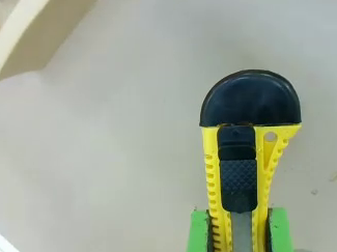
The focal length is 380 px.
**What is the Euclidean distance between pixel column 243, row 163 and the knife at column 241, row 197?**
About 12 millimetres.

**Going by depth from the camera, is pixel column 243, row 163 the nearer one relative to pixel column 124, row 245? (yes/no)**
Yes.

**Pixel column 317, row 222 vs the knife at column 241, row 197: how much deeper into the scene is the first?**
About 189 millimetres.

**How far does the camera sit from pixel column 84, row 183?**
About 333 millimetres.

**At what distance from the camera does pixel column 284, row 94 appear?**
About 121 millimetres.

**What's the depth of pixel column 245, row 227 in this frame?**
About 131 millimetres.

**Tell me how far into the scene pixel column 265, row 241 sits, measured from the camera.**
About 130 millimetres.

